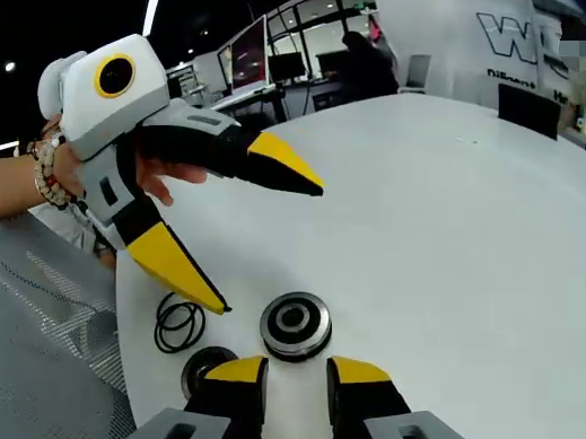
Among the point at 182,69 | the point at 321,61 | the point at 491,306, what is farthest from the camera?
the point at 182,69

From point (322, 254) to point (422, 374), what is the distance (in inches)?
4.74

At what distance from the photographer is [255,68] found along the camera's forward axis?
0.63m

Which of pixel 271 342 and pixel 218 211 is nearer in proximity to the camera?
pixel 271 342

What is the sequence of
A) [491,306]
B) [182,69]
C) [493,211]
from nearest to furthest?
[491,306] → [493,211] → [182,69]

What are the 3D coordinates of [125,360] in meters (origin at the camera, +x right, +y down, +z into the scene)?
(-0.140, 0.112, 0.135)

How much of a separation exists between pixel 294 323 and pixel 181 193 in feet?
1.11

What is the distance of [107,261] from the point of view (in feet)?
1.62

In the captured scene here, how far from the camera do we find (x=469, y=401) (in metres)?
0.07

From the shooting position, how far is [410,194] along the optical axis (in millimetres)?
238

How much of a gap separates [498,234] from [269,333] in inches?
8.48

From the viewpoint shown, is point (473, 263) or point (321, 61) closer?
point (473, 263)

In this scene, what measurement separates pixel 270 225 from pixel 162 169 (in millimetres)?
119

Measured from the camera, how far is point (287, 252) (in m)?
0.20

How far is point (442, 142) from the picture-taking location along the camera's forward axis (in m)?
0.35

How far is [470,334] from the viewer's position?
4.11 inches

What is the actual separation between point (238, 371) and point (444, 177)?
29.9 centimetres

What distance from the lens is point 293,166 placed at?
128mm

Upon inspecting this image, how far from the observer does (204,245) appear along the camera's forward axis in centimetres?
23.9

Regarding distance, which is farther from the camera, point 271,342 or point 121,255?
point 121,255

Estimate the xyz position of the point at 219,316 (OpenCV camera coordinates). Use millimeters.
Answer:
(-55, 71, 161)

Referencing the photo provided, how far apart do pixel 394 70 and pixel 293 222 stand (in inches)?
98.73

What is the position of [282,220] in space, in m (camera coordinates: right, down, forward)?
(-0.010, 0.001, 0.245)
